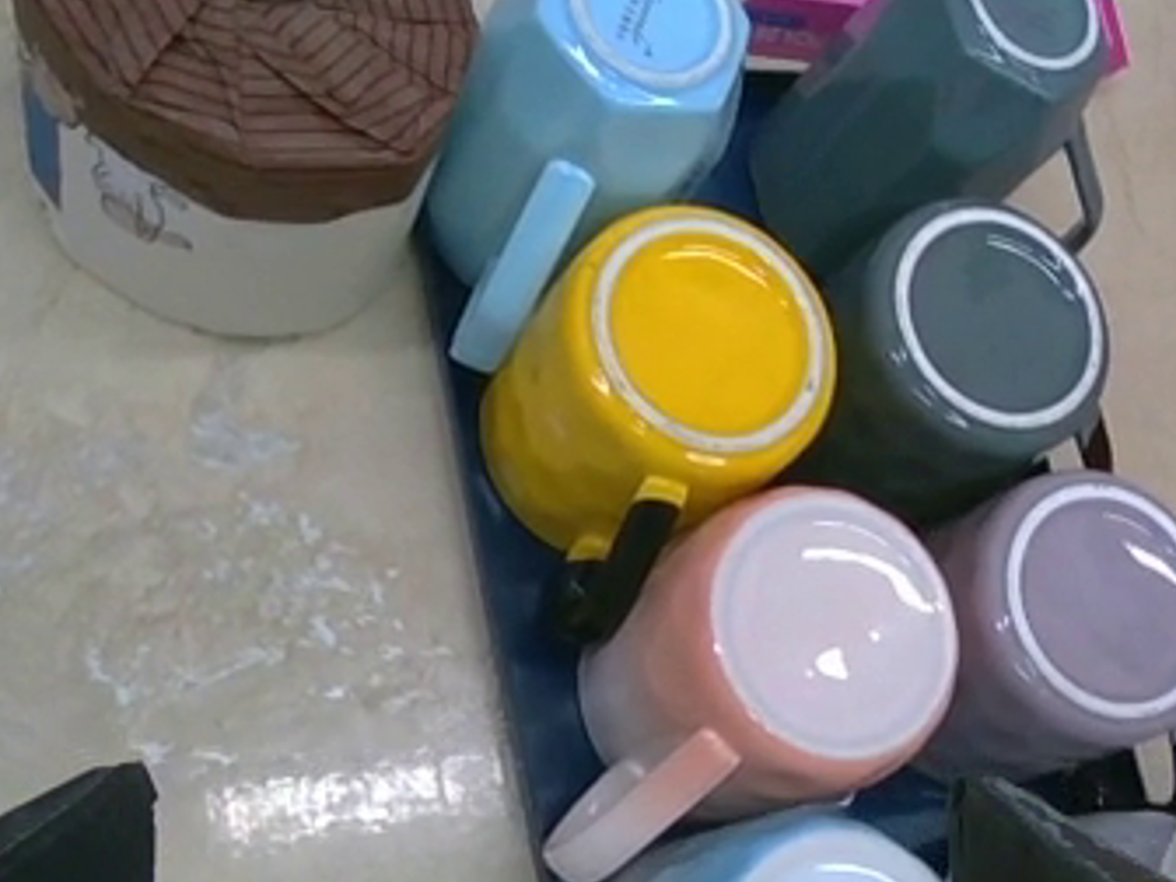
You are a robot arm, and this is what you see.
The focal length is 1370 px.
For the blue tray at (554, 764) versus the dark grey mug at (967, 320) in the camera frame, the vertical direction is down.
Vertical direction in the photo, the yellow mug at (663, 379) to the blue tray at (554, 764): down.
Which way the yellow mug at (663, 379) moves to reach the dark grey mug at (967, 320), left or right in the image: right.
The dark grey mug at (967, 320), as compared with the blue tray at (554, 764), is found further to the right in the image.
